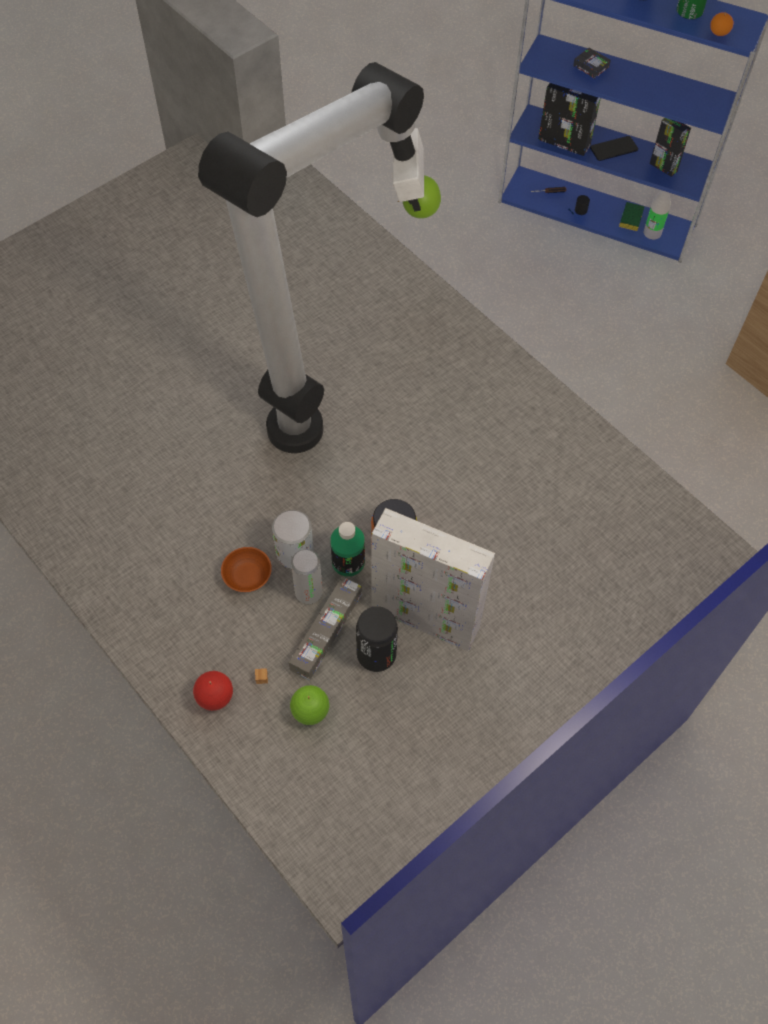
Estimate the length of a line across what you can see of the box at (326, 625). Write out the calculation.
Real size ≈ 20.4 cm
Opposite edges: (298, 673), (352, 582)
Size in pixels = sqrt((352 - 298)^2 + (673 - 582)^2) = 106 px
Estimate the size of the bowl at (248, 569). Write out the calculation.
Real size ≈ 9.6 cm
Opposite edges: (221, 569), (271, 569)
Size in pixels = 271 - 221 = 50 px
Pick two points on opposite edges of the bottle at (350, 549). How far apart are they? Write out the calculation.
Real size ≈ 6.2 cm
Opposite edges: (331, 549), (364, 549)
Size in pixels = 364 - 331 = 33 px
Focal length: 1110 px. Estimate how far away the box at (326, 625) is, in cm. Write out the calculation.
Distance from the camera = focal length * real size / size in pixels = 1110 * 20.4 / 106 = 213.6 cm
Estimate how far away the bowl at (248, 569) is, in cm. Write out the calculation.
Distance from the camera = focal length * real size / size in pixels = 1110 * 9.6 / 50 = 213.1 cm
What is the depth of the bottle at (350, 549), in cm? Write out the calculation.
Distance from the camera = focal length * real size / size in pixels = 1110 * 6.2 / 33 = 208.5 cm
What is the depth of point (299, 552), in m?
2.04
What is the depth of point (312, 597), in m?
2.11
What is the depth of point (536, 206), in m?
3.80
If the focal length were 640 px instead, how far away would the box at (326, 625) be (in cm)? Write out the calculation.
Distance from the camera = focal length * real size / size in pixels = 640 * 20.4 / 106 = 123.2 cm
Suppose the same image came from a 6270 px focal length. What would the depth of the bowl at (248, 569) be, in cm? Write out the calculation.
Distance from the camera = focal length * real size / size in pixels = 6270 * 9.6 / 50 = 1203.8 cm
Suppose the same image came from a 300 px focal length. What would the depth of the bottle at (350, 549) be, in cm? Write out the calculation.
Distance from the camera = focal length * real size / size in pixels = 300 * 6.2 / 33 = 56.4 cm
